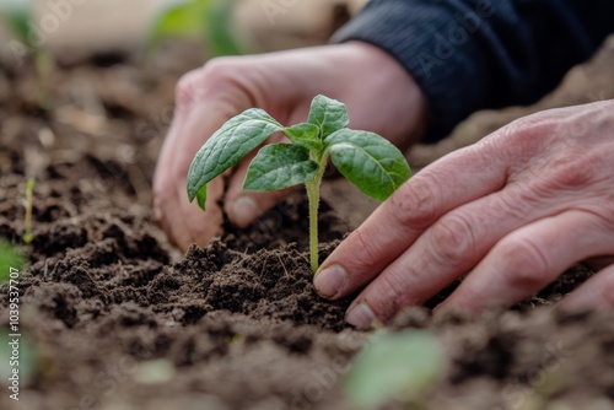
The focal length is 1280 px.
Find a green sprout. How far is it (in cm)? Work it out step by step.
Position in the image: (301, 157)
Edge pixels: (198, 155), (407, 162)
Span in the image = √((407 − 198)² + (162 − 155)²) = 209 px
Real span ≈ 6.9 cm
Depth = focal length × real span / span in the image = 1280 × 6.9 / 209 = 42.3 cm
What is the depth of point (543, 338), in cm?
36.4
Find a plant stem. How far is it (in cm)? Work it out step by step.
Position in the image: (314, 212)
Edge pixels: (312, 270), (323, 156)
Span in the image = √((323 − 312)² + (270 − 156)²) = 115 px
Real span ≈ 3.9 cm
Depth = focal length × real span / span in the image = 1280 × 3.9 / 115 = 43.4 cm
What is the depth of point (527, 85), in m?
0.655
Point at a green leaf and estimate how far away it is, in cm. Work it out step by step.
Position in the image: (229, 149)
Edge pixels: (188, 187), (265, 113)
Span in the image = √((265 − 188)² + (187 − 113)²) = 107 px
Real span ≈ 3.5 cm
Depth = focal length × real span / span in the image = 1280 × 3.5 / 107 = 41.9 cm
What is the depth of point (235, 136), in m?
0.421
